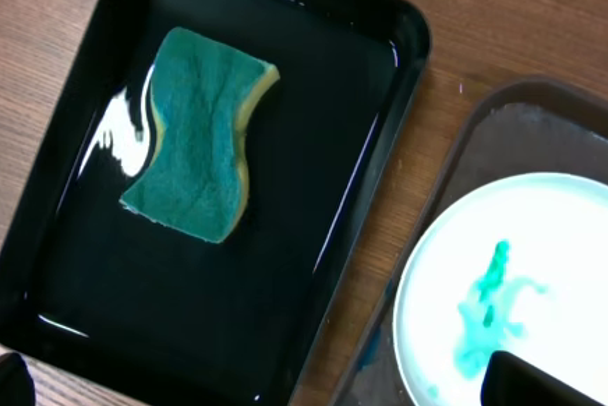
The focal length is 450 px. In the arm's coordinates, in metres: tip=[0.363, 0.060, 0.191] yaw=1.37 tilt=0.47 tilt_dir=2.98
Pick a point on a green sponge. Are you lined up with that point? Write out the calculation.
Green sponge: pixel (197, 133)
Where the gripper would land: (262, 272)
Error right in the image ≈ -0.039 m
Error up in the image ≈ 0.084 m
Image right, in the arm's axes = (cos(yaw), sin(yaw)) = (cos(1.37), sin(1.37)) = (0.199, 0.980)
Image up, in the arm's axes = (-sin(yaw), cos(yaw)) = (-0.980, 0.199)
Move = error right × image right + error up × image up = -0.039 × (0.199, 0.980) + 0.084 × (-0.980, 0.199) = (-0.090, -0.022) m
New position = tip + move = (0.363, 0.060) + (-0.090, -0.022) = (0.273, 0.038) m
Distance to move = √((-0.090)² + (-0.022)²) = 0.093 m
Lined up (within 0.02 m)? 0.093 ≥ 0.02, so no
